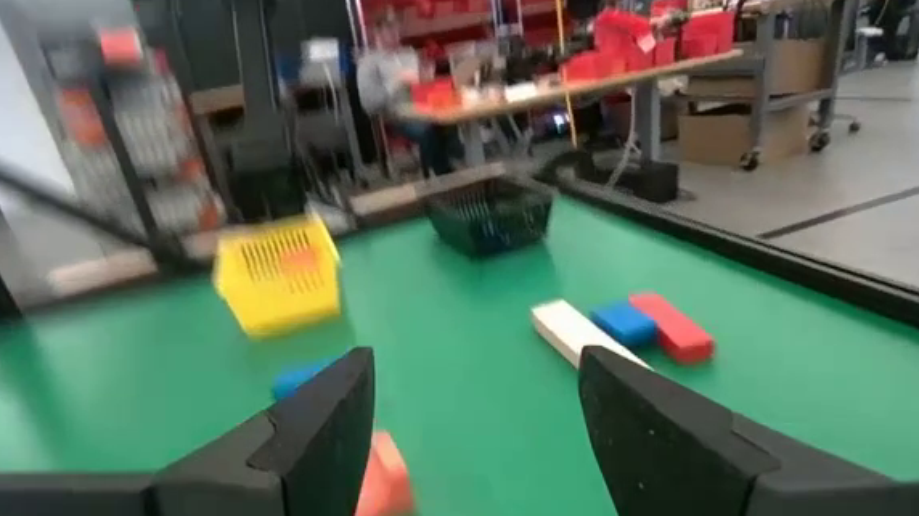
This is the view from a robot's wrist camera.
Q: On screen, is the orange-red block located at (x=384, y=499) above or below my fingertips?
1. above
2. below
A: 2. below
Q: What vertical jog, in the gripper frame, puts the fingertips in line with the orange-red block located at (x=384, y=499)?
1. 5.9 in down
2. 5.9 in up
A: 1. 5.9 in down
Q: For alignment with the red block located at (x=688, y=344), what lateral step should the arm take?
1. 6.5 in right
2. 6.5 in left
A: 1. 6.5 in right
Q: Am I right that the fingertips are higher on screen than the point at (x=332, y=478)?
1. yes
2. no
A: 1. yes
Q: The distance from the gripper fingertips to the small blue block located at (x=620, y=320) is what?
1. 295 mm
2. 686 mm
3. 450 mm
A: 1. 295 mm
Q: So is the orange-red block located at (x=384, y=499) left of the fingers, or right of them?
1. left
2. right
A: 1. left
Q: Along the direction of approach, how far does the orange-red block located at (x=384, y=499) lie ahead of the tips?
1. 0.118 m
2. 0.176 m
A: 1. 0.118 m
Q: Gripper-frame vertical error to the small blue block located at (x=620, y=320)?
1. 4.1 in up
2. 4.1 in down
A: 2. 4.1 in down
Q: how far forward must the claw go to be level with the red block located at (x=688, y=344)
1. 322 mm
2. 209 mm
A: 2. 209 mm
